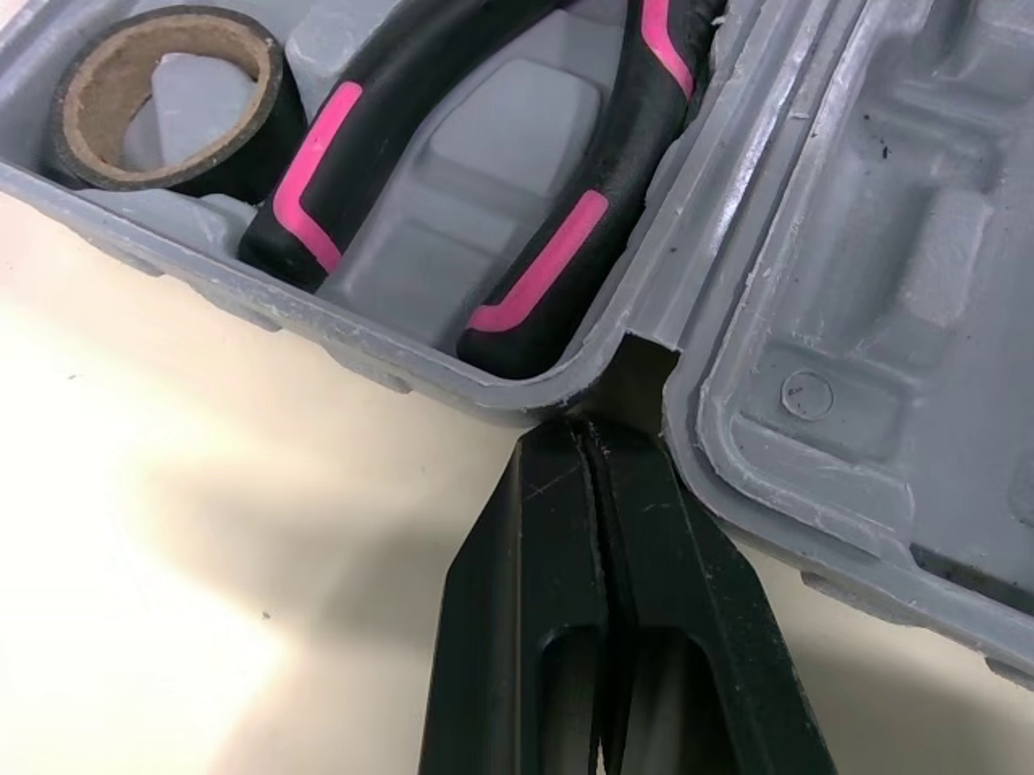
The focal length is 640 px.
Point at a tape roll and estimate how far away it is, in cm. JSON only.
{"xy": [105, 87], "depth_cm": 11.1}
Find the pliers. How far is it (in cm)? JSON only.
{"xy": [432, 41], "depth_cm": 10.8}
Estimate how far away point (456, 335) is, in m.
0.10
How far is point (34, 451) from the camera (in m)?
0.11
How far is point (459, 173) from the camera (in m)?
0.11
